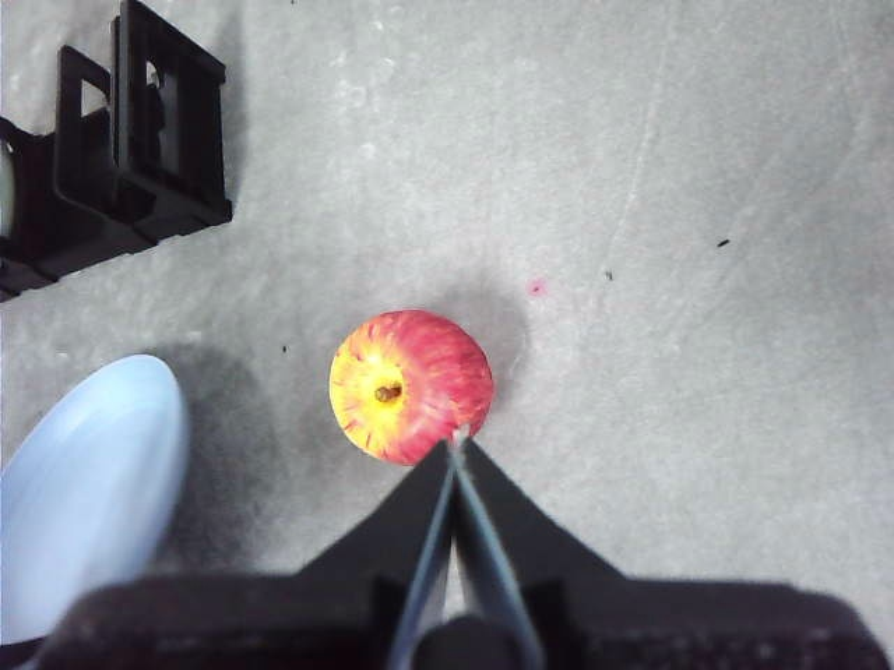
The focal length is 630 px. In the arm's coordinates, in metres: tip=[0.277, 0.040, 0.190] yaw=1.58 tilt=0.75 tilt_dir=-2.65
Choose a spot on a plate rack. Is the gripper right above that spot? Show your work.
Plate rack: at (132, 131)
Going straight down, the gripper lands at: (607, 488)
Gap right in the picture ≈ -0.241 m
Gap up in the picture ≈ 0.195 m
Picture right, in the arm's axes = (cos(yaw), sin(yaw)) = (cos(1.58), sin(1.58)) = (-0.009, 1.000)
Picture up, in the arm's axes = (-sin(yaw), cos(yaw)) = (-1.000, -0.009)
Move = gap right × picture right + gap up × picture up = -0.241 × (-0.009, 1.000) + 0.195 × (-1.000, -0.009) = (-0.193, -0.243) m
Target = tip + move = (0.277, 0.040) + (-0.193, -0.243) = (0.084, -0.203) m
Length of the move = √((-0.193)² + (-0.243)²) = 0.310 m
Lined up (within 0.02 m)? 0.310 ≥ 0.02, so no
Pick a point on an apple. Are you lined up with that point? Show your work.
Apple: at (409, 385)
Going straight down, the gripper lands at: (607, 488)
Gap right in the picture ≈ -0.072 m
Gap up in the picture ≈ 0.042 m
Picture right, in the arm's axes = (cos(yaw), sin(yaw)) = (cos(1.58), sin(1.58)) = (-0.009, 1.000)
Picture up, in the arm's axes = (-sin(yaw), cos(yaw)) = (-1.000, -0.009)
Move = gap right × picture right + gap up × picture up = -0.072 × (-0.009, 1.000) + 0.042 × (-1.000, -0.009) = (-0.041, -0.072) m
Target = tip + move = (0.277, 0.040) + (-0.041, -0.072) = (0.236, -0.032) m
Length of the move = √((-0.041)² + (-0.072)²) = 0.083 m
Lined up (within 0.02 m)? 0.083 ≥ 0.02, so no
